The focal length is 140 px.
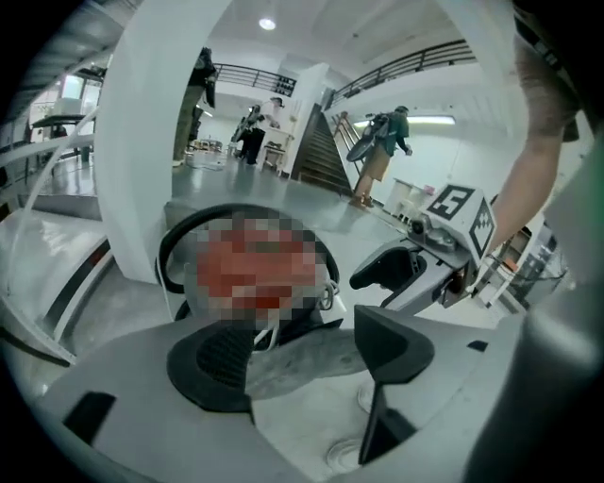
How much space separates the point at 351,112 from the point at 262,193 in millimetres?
4528

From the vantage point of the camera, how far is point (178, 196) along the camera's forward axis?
1.920 feet

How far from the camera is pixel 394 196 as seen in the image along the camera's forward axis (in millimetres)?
2744

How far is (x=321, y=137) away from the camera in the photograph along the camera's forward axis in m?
3.432

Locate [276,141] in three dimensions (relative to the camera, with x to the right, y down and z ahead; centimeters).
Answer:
(-47.4, -168.1, 211.4)

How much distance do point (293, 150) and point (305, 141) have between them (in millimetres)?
232

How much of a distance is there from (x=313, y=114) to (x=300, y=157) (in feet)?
2.341

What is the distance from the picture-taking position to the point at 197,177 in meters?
0.969

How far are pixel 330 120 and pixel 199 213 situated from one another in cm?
585.8

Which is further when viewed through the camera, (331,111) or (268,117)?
(331,111)

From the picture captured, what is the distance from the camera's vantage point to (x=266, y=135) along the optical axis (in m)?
2.041

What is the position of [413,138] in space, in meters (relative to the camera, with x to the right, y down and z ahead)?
(2.800, -2.638, 2.640)

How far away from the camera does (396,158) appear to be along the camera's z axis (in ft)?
10.284

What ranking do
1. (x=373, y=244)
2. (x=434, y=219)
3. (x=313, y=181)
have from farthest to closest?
(x=313, y=181)
(x=373, y=244)
(x=434, y=219)

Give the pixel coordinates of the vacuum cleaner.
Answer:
[254, 268]

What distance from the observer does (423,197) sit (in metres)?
2.296

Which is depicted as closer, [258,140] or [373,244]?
[373,244]

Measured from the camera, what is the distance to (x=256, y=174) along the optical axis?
1766 millimetres
